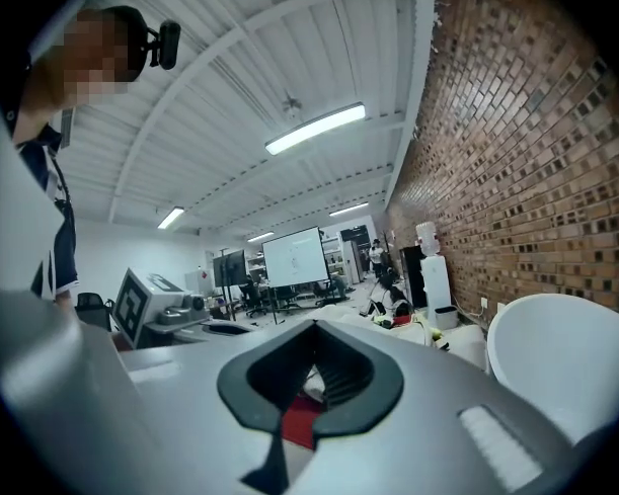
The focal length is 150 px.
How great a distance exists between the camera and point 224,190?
2.639 meters

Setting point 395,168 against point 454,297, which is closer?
point 454,297

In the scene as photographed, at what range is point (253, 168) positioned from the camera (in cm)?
238.5

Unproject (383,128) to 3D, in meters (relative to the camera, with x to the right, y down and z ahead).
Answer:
(1.016, -1.669, 1.652)

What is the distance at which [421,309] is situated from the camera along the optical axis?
1.959 metres

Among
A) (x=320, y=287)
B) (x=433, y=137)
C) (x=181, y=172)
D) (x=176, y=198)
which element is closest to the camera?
(x=433, y=137)

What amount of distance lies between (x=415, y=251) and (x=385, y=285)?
0.834 m

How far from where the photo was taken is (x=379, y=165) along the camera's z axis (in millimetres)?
2889

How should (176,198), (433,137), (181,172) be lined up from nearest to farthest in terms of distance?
(433,137)
(181,172)
(176,198)

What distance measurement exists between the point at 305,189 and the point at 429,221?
268.0 cm

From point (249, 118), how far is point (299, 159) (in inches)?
36.92

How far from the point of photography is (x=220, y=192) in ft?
8.773

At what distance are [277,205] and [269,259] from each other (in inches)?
66.24

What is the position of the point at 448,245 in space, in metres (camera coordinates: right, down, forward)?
(1.710, -0.019, 1.474)

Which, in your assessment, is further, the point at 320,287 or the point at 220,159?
the point at 320,287

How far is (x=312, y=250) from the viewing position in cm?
247.9

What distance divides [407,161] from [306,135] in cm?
166.2

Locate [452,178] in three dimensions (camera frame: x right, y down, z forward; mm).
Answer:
(1395, -676, 1065)

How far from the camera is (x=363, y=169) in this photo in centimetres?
301.3

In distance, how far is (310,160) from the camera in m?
2.465

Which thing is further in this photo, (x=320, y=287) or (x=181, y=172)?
(x=320, y=287)

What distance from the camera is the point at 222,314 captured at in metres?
3.040

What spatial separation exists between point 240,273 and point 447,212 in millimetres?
3438
